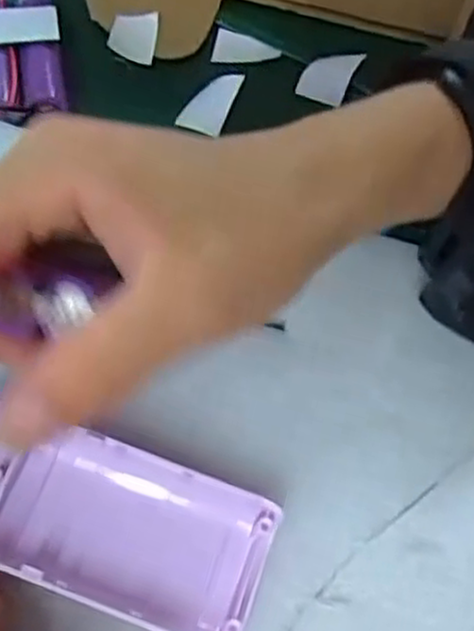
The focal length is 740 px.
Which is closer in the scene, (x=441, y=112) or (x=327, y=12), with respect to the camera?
(x=441, y=112)

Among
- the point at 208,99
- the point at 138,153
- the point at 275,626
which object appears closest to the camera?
the point at 138,153

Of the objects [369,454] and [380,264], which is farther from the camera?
[380,264]

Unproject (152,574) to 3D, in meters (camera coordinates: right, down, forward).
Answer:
(-0.023, 0.072, 0.204)

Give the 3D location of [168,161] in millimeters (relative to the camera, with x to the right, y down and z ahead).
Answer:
(-17, -38, 186)

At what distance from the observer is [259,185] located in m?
0.193

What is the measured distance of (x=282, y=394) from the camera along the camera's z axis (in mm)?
243

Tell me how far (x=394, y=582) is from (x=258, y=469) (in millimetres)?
51

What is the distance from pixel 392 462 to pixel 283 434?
3.6 cm

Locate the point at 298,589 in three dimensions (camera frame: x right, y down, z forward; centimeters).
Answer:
(1.8, 8.0, 21.6)

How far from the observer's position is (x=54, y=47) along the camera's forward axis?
306 millimetres

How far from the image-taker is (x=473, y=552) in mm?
225

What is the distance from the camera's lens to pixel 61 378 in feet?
0.555

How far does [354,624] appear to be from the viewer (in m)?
0.211

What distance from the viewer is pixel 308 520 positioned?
0.227m

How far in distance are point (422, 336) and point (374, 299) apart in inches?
0.82

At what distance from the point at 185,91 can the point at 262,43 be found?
0.156 ft

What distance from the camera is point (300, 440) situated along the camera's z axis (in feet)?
0.779

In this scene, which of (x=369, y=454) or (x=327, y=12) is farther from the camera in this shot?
(x=327, y=12)

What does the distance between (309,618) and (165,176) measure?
130mm

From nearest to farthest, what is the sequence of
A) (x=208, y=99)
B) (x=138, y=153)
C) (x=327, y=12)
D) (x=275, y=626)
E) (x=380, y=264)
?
(x=138, y=153) → (x=275, y=626) → (x=380, y=264) → (x=208, y=99) → (x=327, y=12)

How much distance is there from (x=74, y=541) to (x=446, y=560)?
0.109 metres

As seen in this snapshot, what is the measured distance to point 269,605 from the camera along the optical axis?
21.3 cm
